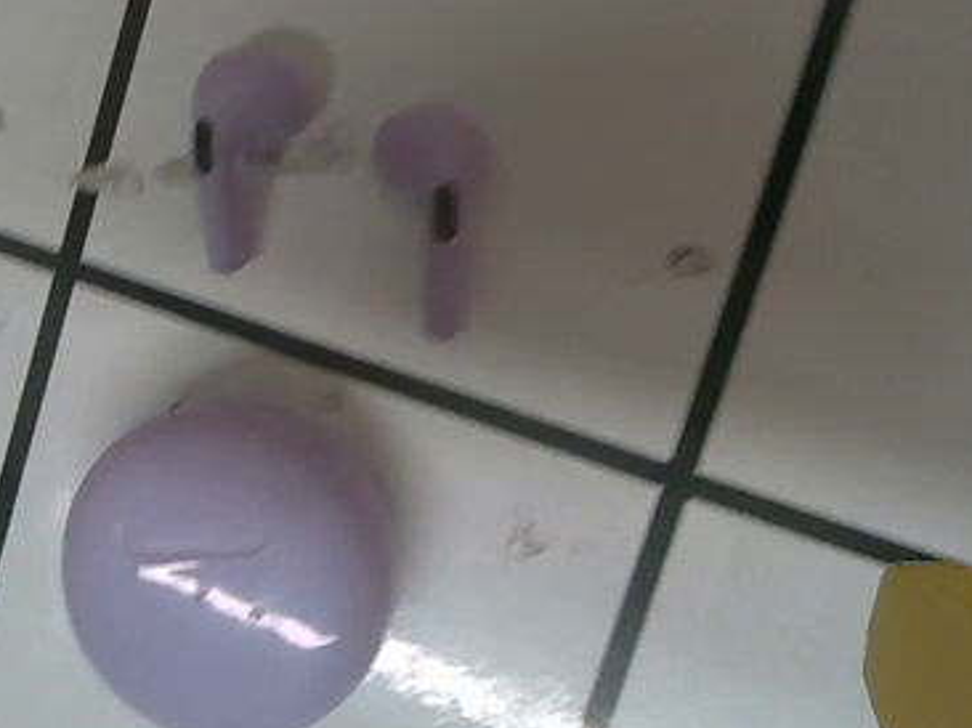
> Would the round lilac charging case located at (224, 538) remain out ahead of the end effector after it moves 9cm forward? Yes or no?
no
> Would you need to slide right to line up with the round lilac charging case? Yes or no?
no
